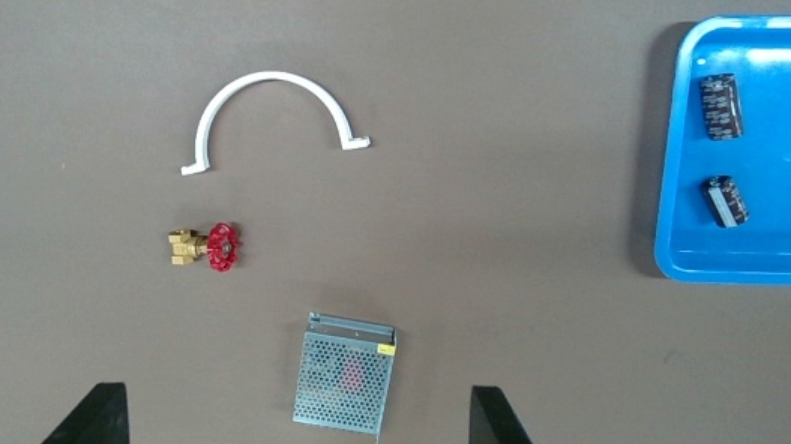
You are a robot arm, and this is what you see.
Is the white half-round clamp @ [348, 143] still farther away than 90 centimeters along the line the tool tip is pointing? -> nope
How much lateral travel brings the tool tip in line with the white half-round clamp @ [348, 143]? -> right 0.9 inches
